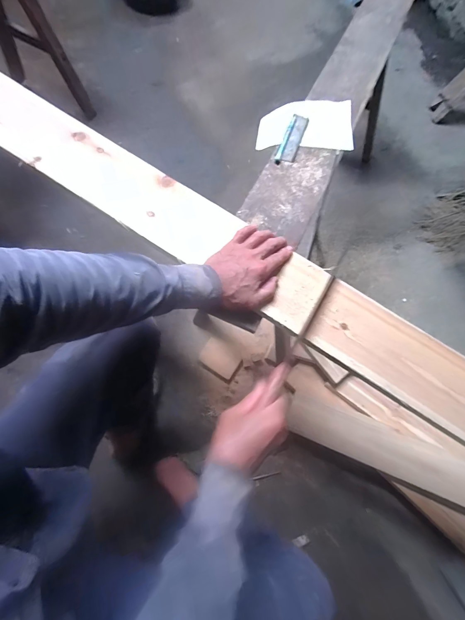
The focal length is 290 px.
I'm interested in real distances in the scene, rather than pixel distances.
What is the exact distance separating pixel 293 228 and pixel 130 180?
1.344 ft

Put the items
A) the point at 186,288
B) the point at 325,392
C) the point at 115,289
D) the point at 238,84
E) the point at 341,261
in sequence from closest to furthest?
the point at 115,289 < the point at 186,288 < the point at 325,392 < the point at 341,261 < the point at 238,84

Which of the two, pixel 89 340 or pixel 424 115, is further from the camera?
pixel 424 115

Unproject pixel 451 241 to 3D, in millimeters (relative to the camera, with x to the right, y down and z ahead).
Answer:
(817, -255, 1097)

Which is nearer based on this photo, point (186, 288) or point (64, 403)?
point (186, 288)

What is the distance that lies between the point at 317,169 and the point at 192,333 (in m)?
0.592

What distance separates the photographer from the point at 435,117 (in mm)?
1379

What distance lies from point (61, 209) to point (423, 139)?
1627 mm

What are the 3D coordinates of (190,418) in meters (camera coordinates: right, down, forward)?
(-0.119, 0.307, 0.832)

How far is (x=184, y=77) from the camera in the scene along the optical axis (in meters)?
1.346

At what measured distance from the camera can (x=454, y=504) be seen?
2.588ft

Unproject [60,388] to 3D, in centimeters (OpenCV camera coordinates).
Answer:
(-26.4, 12.1, 45.2)

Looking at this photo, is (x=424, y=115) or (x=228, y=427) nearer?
(x=228, y=427)

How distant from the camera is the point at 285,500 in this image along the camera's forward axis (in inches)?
32.55

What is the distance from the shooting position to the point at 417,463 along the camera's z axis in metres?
0.800

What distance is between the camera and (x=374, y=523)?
2.706 feet

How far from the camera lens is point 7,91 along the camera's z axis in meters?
0.560

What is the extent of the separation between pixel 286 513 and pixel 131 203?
929 mm

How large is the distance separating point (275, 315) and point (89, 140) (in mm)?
459

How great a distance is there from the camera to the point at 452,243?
109.6 cm

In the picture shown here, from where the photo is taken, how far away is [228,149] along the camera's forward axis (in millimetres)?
1168

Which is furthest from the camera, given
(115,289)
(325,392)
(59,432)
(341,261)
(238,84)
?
(238,84)

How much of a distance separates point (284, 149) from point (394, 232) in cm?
74.7
